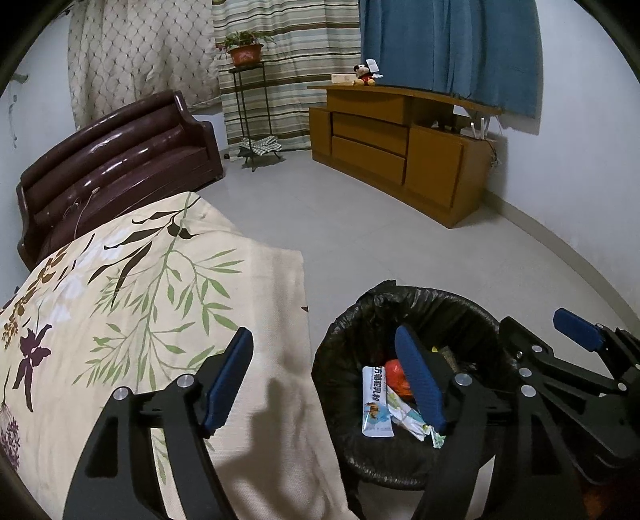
What's the camera depth reading for the cloth-covered desk at (168, 303)? Answer in centimeters. A rough figure will do. Digits only.
17
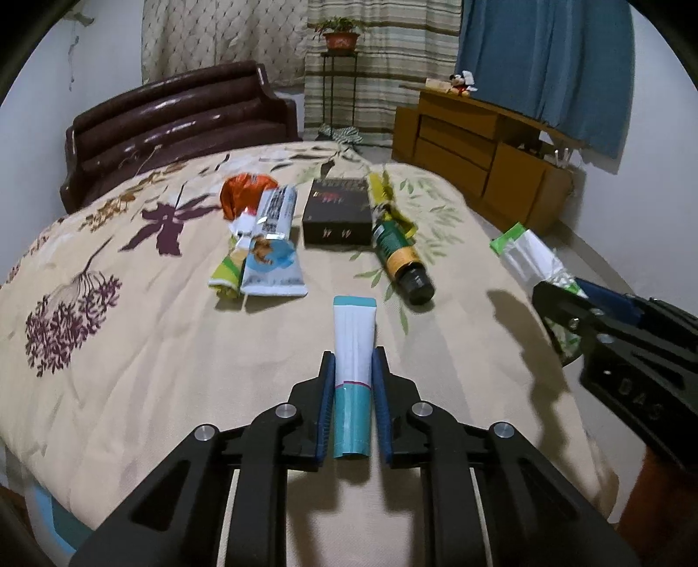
What's the camera depth reading for the brown sofa at (175, 122)? Answer in centimeters. A rough figure will do. Digits only.
148
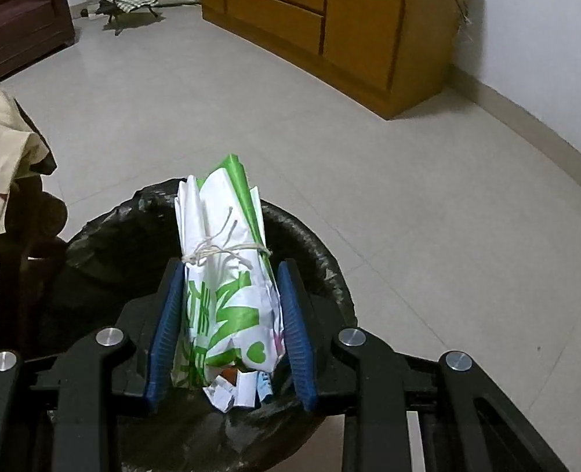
What's the camera depth reading for the surface at (88, 313)? Answer in centimeters. A rough figure will do. Digits only.
27
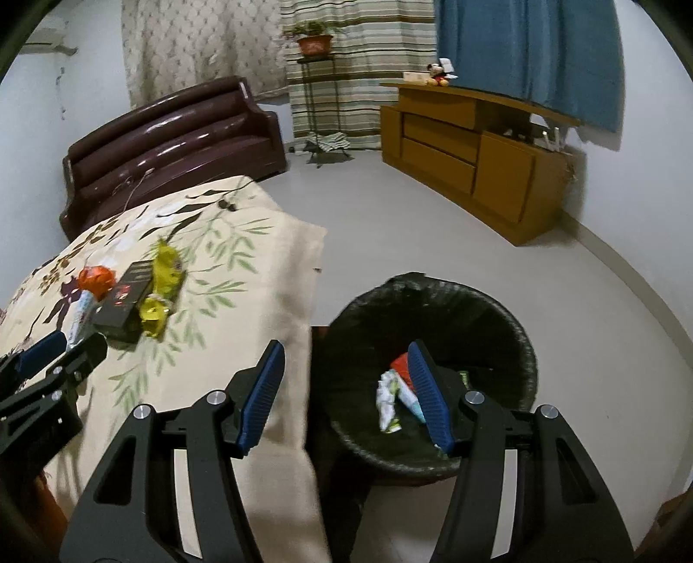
What's the camera depth reading for the black-lined bin at (511, 329)? Answer in centimeters. A rough figure will do. Digits only.
27
